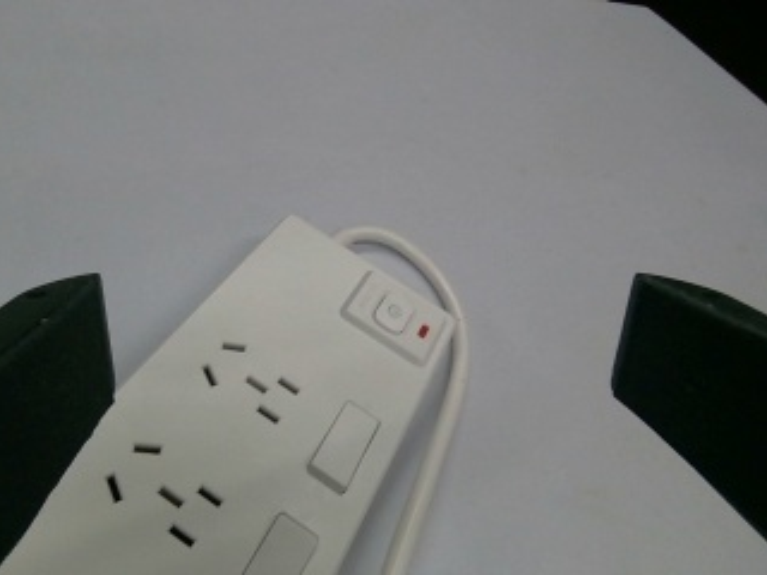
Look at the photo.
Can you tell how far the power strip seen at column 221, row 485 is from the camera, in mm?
Estimated at 154 mm.
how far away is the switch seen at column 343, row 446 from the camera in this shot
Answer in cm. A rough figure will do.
Estimated at 17 cm.
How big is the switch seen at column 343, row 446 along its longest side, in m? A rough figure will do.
Best guess, 0.03 m.
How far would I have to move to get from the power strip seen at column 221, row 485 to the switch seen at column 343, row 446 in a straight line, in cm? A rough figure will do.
Estimated: 4 cm.
